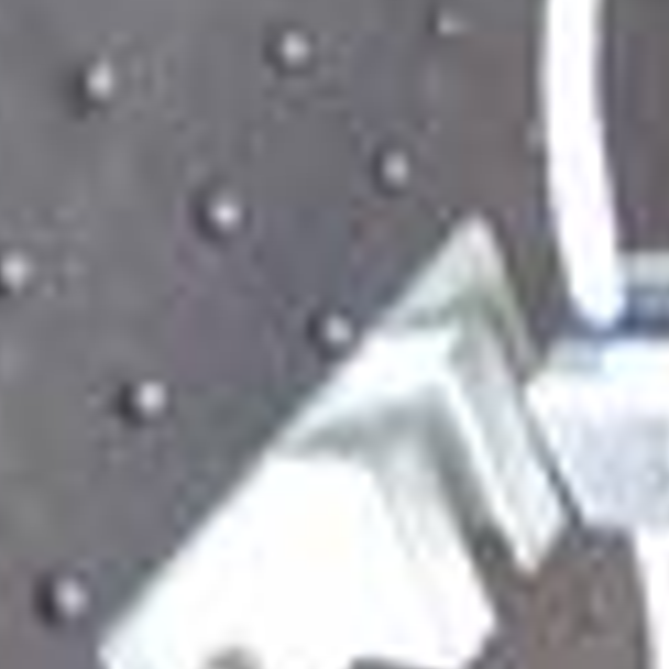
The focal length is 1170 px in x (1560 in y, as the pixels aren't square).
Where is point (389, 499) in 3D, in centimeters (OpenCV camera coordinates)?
(0.7, 1.7, 15.8)

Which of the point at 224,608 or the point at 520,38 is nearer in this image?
the point at 224,608

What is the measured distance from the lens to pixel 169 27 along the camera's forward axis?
0.173m

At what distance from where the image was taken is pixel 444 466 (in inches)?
7.50

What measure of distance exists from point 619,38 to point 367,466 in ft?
0.370

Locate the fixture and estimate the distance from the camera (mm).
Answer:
[334, 564], 176 mm

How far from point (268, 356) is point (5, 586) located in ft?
0.164

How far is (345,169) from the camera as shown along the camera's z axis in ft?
0.628

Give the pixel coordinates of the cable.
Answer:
[586, 71]

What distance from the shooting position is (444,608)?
16.4 centimetres

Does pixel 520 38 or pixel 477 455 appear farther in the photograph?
pixel 520 38

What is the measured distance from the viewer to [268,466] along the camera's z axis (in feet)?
0.577

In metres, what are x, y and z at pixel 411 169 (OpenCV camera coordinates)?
(0.013, -0.021, 0.199)

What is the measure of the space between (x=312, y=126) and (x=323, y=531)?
50mm

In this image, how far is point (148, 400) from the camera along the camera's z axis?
0.553 feet

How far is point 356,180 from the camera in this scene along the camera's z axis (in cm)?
19.3

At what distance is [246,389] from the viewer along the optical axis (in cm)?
17.9

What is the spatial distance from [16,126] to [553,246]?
107 millimetres

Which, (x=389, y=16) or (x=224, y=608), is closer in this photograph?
(x=224, y=608)
